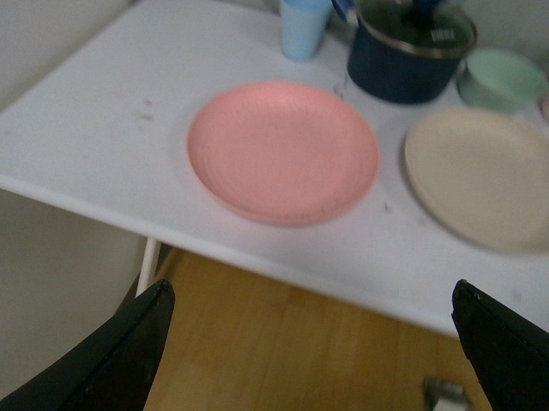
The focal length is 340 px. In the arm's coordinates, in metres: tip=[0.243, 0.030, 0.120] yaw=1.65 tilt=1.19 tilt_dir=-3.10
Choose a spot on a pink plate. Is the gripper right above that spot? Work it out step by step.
Pink plate: at (283, 150)
Where the gripper would land: (256, 404)
Offset right in the picture: about 0.022 m
Offset up in the picture: about 0.281 m
Picture right, in the arm's axes = (cos(yaw), sin(yaw)) = (cos(1.65), sin(1.65)) = (-0.079, 0.997)
Picture up, in the arm's axes = (-sin(yaw), cos(yaw)) = (-0.997, -0.079)
Move = offset right * picture right + offset up * picture up = 0.022 * (-0.079, 0.997) + 0.281 * (-0.997, -0.079) = (-0.282, 0.000) m
Goal = tip + move = (0.243, 0.030) + (-0.282, 0.000) = (-0.039, 0.030) m
Distance to move = sqrt((-0.282)^2 + 0.000^2) = 0.282 m
Lined up (within 0.02 m)? 0.282 >= 0.02, so no
